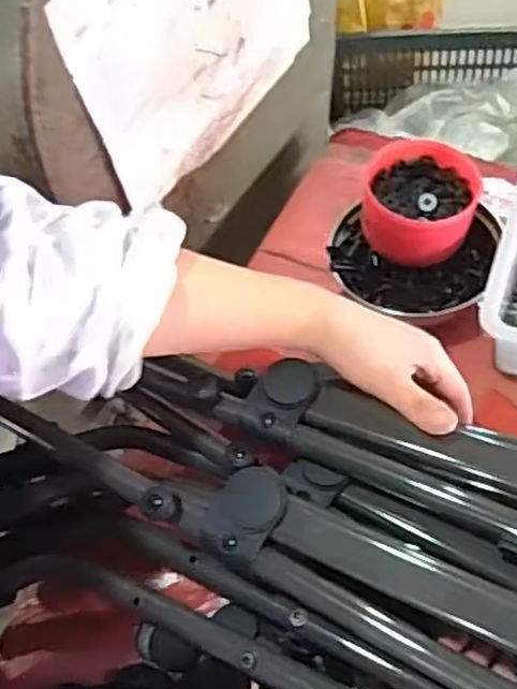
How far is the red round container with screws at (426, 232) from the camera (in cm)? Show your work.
Edges: (418, 140), (418, 268)
True span ≈ 10.6 cm
Span in pixels = 268 - 140 = 128 px
Focal length ≈ 720 px
Distance from the camera = focal length × true span / span in pixels = 720 × 10.6 / 128 = 59.6 cm
